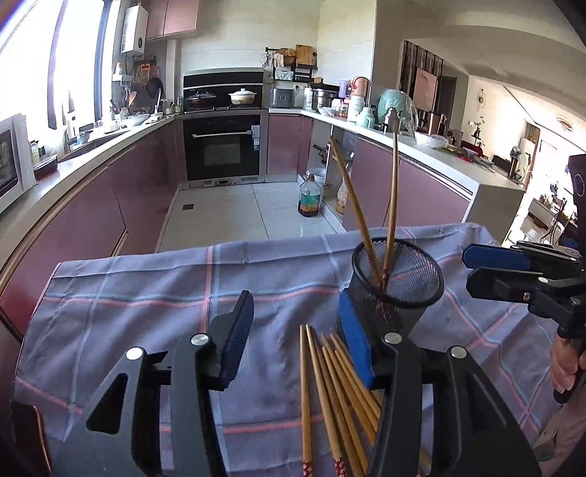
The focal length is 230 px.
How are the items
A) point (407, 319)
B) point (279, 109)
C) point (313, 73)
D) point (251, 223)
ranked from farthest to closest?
point (313, 73)
point (279, 109)
point (251, 223)
point (407, 319)

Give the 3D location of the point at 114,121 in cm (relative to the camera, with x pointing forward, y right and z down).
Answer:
(121.5, -141.3, -91.5)

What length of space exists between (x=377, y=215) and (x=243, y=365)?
3.669 feet

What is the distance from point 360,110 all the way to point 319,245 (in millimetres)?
1557

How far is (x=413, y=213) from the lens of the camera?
88.3 centimetres

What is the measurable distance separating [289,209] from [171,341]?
1788 mm

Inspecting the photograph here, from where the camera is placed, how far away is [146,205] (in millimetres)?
1153

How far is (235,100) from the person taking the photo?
1.93 meters

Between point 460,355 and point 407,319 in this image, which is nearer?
point 460,355

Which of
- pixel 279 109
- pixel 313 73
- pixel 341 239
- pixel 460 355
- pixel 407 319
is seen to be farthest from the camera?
pixel 313 73

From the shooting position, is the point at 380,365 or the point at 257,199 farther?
the point at 257,199

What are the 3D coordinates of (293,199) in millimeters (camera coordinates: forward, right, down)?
(2086, 0, -351)

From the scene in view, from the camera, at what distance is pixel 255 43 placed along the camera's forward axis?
186.6 cm

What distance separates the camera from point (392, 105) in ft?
4.25

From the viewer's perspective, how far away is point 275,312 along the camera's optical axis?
22.7 cm

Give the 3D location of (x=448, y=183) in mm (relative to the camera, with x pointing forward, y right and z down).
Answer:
(668, 556, -196)

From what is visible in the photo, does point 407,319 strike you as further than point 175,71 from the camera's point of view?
No

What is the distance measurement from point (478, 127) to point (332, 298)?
495.6cm

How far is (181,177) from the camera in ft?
6.69

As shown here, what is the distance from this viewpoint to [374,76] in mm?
1340

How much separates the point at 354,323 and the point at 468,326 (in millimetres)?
239

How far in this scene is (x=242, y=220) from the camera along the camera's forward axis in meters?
1.75

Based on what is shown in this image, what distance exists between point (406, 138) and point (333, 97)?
103.0 cm
